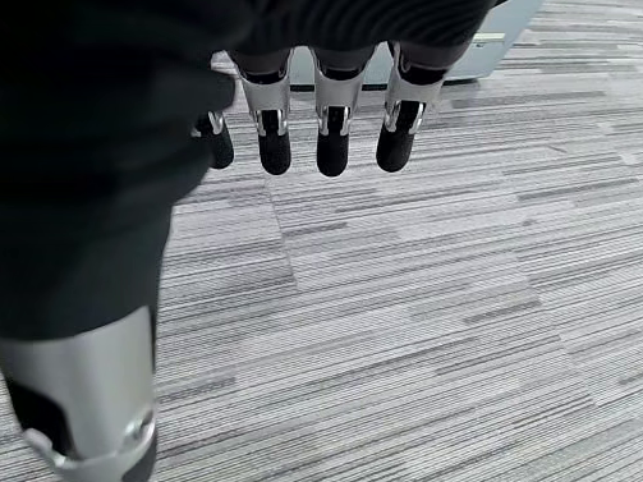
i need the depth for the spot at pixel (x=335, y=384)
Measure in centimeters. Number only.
61.2

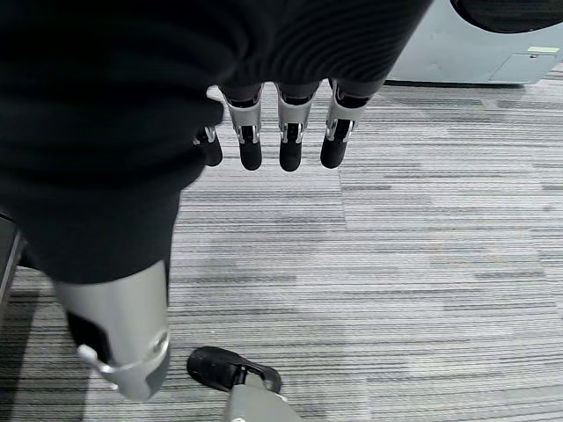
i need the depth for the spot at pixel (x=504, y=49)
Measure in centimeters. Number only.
70.6

